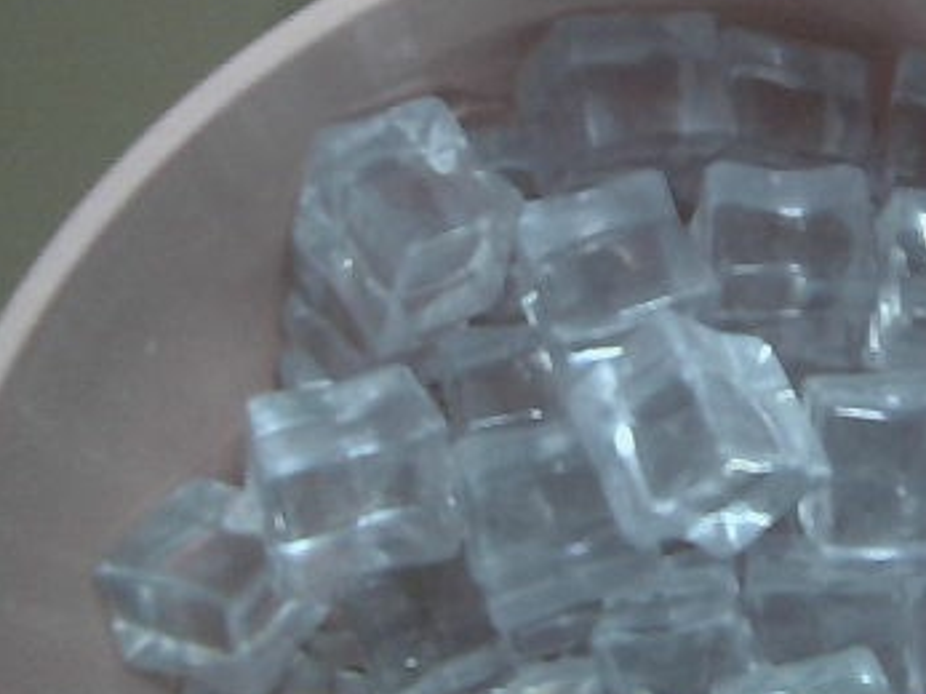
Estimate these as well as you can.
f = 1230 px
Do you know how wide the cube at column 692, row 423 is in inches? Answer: 1.1 inches
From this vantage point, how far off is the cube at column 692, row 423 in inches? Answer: 6.1 inches
